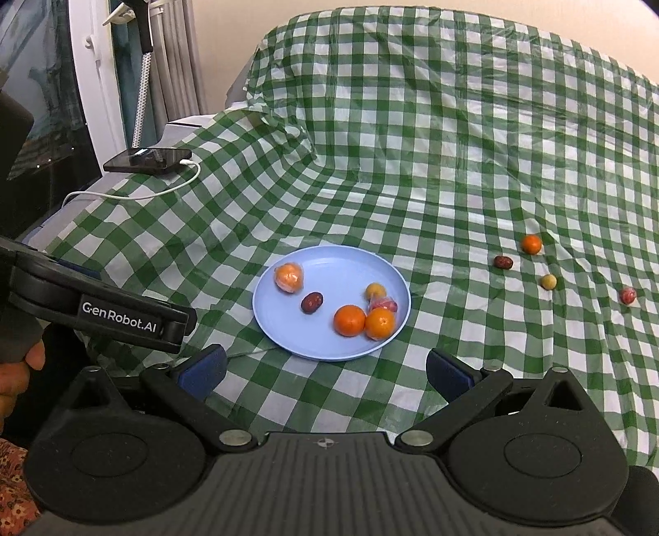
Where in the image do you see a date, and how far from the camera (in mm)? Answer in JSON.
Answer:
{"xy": [503, 262], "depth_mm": 433}

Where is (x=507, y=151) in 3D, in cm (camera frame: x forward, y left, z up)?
(53.8, -38.2, 26.4)

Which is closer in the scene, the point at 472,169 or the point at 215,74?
the point at 472,169

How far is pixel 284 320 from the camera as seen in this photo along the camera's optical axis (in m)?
0.376

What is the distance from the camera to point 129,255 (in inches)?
12.11

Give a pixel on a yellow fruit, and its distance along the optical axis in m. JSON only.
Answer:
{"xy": [548, 281], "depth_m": 0.391}

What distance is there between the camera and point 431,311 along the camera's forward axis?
1.261 ft

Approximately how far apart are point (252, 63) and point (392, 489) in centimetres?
88.1

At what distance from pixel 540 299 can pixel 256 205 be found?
49.5 cm

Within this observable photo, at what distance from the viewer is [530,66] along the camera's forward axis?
44.4 cm

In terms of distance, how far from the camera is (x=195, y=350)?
33.0 cm

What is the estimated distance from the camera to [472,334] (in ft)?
1.145

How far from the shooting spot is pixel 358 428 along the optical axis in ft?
0.877

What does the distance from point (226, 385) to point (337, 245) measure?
0.930 feet

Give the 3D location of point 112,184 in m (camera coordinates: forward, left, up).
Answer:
(0.363, 0.322, 0.136)

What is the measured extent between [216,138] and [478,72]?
56.2 cm

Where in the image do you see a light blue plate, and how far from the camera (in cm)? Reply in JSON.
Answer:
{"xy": [283, 330], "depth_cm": 36.3}

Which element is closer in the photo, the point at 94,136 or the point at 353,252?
the point at 353,252

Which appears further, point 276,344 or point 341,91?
point 341,91

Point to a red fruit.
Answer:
(627, 295)

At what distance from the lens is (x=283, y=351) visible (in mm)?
343
